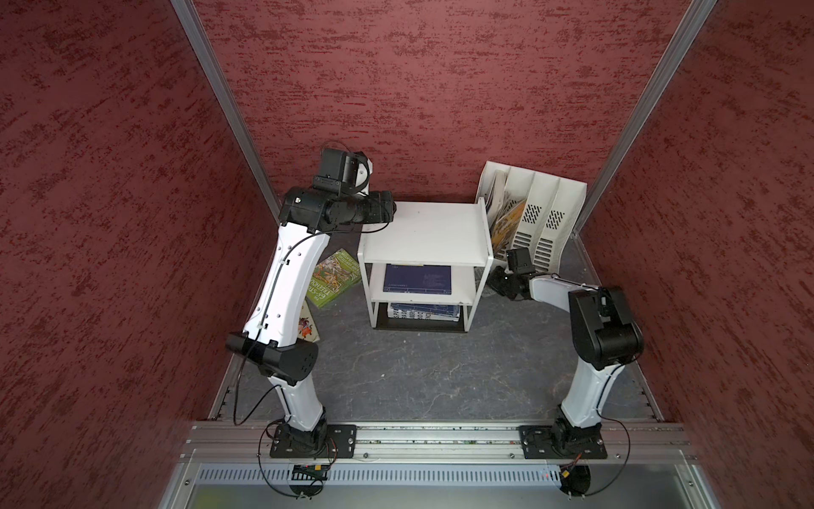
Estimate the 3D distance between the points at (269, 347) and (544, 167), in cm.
101.5
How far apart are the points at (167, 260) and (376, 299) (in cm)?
48.4
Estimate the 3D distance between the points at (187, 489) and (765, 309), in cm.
127.6
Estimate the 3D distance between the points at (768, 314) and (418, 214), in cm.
73.2
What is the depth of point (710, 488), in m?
0.704
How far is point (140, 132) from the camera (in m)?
0.623
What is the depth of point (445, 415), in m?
0.796
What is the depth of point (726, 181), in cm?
67.3
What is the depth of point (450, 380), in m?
0.853
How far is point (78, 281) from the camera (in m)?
0.510
